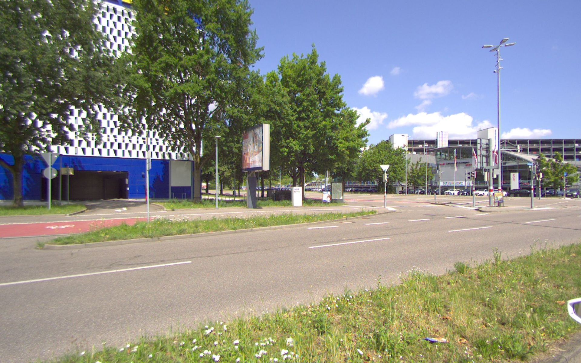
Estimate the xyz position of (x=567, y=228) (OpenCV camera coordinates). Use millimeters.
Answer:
(9924, 1549, 10757)

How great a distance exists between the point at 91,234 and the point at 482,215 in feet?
57.4

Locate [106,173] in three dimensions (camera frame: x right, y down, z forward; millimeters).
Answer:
(-24111, -1300, 38693)

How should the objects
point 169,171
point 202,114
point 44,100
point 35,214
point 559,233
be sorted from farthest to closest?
point 169,171
point 202,114
point 44,100
point 35,214
point 559,233

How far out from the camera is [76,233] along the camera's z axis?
958 cm

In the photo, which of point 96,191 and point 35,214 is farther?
point 96,191

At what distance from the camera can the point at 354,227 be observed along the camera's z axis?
11.4 meters

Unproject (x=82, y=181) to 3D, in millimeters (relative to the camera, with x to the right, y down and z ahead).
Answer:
(-27036, -251, 38377)

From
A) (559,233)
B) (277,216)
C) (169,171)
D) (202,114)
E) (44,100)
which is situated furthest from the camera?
(169,171)

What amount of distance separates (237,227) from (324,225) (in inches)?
135

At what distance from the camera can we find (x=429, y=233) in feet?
31.5

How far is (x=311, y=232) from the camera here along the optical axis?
33.2 ft

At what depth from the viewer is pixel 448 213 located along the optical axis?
17203 mm

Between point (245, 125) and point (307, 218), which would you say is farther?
point (245, 125)

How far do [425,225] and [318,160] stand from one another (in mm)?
19477

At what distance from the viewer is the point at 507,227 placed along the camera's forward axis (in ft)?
36.7

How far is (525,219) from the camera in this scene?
541 inches

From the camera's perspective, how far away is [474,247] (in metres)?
7.27

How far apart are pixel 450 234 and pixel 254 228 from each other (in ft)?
21.6

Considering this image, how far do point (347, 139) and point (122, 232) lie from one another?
932 inches

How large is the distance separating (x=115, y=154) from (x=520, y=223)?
3610 centimetres

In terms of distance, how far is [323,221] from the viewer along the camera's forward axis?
13.4 metres

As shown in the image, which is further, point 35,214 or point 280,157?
point 280,157
